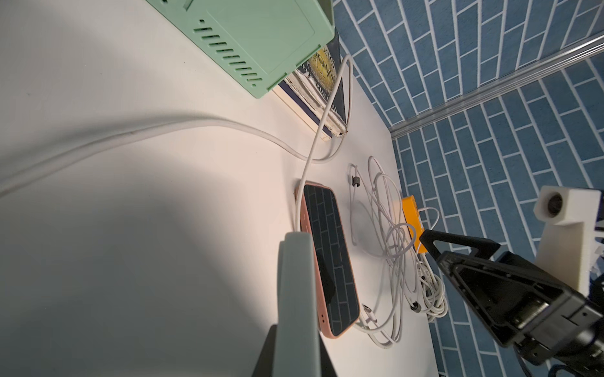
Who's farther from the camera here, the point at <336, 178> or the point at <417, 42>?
The point at <417, 42>
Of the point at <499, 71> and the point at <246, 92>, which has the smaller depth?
The point at <246, 92>
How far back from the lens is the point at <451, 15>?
About 48.5 cm
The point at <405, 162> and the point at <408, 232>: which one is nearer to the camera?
The point at <408, 232>
